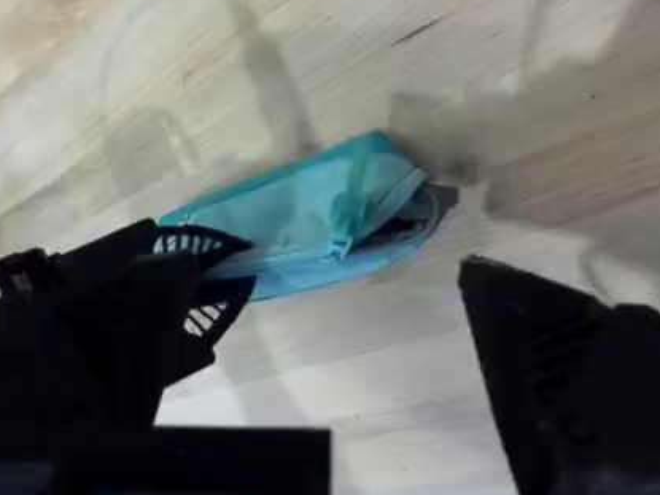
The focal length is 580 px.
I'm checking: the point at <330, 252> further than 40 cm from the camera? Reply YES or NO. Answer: NO
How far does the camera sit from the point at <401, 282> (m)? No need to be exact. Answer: 0.40 m
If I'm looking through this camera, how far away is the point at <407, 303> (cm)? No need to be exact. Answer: 40 cm
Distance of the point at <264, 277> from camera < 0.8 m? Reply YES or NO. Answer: YES
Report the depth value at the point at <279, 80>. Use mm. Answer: 382 mm
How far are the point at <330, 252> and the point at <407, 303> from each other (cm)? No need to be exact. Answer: 12 cm
